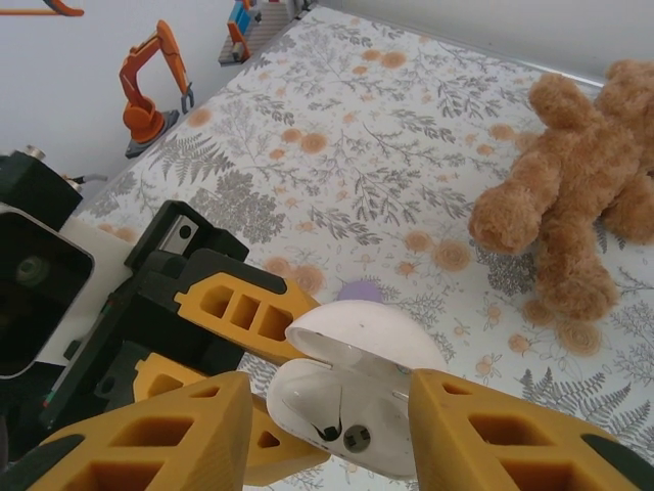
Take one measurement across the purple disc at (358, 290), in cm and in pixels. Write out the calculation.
Physical size ≈ 4.3 cm
Endpoints: (342, 290), (380, 292)
Apparent size = √((380 - 342)² + (292 - 290)²) = 38 px
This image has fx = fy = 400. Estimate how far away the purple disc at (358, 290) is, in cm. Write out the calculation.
Distance = focal length · physical size / apparent size = 400 · 4.3 / 38 = 45.3 cm
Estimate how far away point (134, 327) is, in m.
0.15
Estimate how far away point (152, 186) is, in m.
0.61
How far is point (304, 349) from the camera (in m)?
0.12
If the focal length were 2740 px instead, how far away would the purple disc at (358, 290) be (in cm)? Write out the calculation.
Distance = focal length · physical size / apparent size = 2740 · 4.3 / 38 = 310.1 cm
